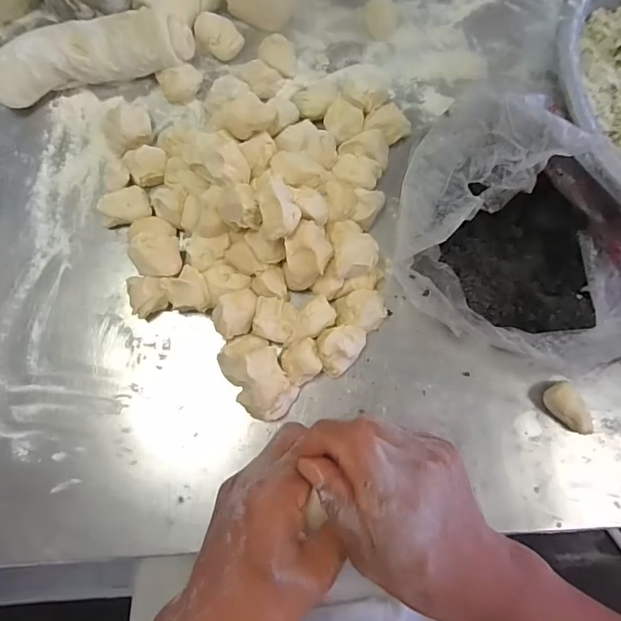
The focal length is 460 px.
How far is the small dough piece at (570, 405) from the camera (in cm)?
42.5
